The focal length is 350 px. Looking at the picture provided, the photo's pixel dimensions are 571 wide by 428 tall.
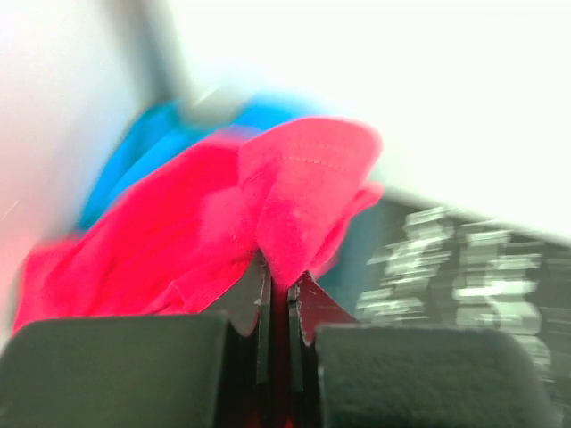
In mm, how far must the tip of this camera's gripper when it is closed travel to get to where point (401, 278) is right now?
280

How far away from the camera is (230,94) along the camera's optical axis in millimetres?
348

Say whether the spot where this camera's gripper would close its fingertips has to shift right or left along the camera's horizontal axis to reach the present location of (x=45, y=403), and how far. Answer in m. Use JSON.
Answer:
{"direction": "left", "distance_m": 0.018}

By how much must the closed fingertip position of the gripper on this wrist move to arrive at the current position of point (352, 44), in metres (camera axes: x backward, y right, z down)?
(-0.113, 0.052, -0.151)

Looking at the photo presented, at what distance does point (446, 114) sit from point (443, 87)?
0.102ft

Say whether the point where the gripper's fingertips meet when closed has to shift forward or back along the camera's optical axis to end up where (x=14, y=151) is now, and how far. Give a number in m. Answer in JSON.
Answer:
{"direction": "forward", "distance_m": 0.059}

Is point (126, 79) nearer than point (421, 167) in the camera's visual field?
Yes

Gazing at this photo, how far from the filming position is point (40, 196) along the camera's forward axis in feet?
0.790

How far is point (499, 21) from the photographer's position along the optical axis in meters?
0.221

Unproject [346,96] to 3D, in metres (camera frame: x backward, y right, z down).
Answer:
(-0.314, 0.054, -0.109)

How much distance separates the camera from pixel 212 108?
361 millimetres

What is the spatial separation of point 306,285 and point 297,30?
0.754 feet

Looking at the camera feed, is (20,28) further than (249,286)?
Yes

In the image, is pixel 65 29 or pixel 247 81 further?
pixel 247 81

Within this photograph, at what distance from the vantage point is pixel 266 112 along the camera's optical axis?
0.315m

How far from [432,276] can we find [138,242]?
31.4 cm

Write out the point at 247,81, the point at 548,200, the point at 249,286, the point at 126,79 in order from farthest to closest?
the point at 548,200 > the point at 247,81 > the point at 126,79 > the point at 249,286

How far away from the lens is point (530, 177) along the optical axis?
34.8cm

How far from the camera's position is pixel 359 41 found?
0.259m

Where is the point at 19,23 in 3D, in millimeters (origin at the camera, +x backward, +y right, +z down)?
(-188, -146, -106)

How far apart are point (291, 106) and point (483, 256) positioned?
287 millimetres

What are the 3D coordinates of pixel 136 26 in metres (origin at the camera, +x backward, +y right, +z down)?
(-0.272, -0.118, -0.151)

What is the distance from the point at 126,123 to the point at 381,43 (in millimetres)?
231

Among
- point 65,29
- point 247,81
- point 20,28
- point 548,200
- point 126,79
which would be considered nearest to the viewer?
point 20,28

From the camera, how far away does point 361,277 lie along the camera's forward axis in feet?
1.273

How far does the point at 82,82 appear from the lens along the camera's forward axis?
0.812ft

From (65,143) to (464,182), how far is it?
1.251 feet
